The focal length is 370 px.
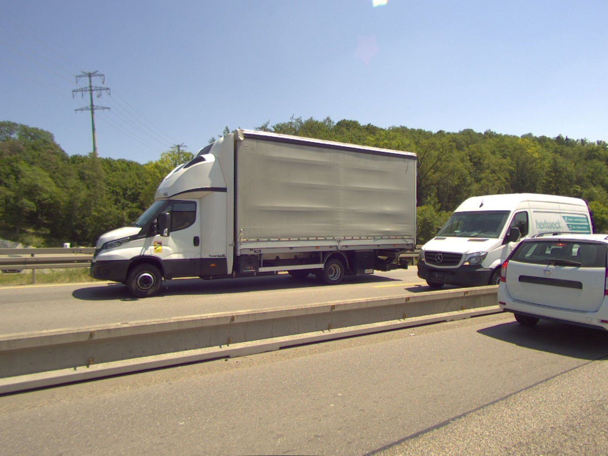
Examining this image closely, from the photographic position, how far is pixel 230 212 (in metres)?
9.35

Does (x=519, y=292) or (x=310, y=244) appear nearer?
(x=519, y=292)

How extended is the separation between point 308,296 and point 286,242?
1837mm

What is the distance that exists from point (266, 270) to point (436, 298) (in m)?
4.54

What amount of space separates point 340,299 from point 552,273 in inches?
156

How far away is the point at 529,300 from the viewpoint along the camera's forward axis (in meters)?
5.18

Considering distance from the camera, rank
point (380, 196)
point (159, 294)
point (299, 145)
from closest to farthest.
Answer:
point (159, 294)
point (299, 145)
point (380, 196)

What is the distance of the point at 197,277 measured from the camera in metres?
8.71

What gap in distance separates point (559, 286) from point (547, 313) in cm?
36

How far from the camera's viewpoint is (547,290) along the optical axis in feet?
16.5

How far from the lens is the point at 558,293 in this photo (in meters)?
4.94

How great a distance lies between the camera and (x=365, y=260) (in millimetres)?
11587

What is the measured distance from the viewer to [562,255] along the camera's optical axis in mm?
5170

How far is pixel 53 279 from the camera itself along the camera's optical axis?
10.9 m

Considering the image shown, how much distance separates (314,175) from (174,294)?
462 centimetres

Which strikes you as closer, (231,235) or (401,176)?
(231,235)

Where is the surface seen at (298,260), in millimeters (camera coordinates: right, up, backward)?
(-163, -872, -10491)

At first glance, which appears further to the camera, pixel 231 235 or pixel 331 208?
pixel 331 208

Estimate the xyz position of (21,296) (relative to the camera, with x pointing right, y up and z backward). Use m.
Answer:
(-5.84, -1.36, -7.42)

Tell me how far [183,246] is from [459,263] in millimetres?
6984

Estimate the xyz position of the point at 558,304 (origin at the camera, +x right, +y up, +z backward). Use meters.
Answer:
(3.22, -0.94, -4.93)

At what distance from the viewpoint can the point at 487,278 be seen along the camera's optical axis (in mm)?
5685

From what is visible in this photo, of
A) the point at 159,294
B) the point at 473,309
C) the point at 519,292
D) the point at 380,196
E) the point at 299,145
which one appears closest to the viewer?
the point at 519,292
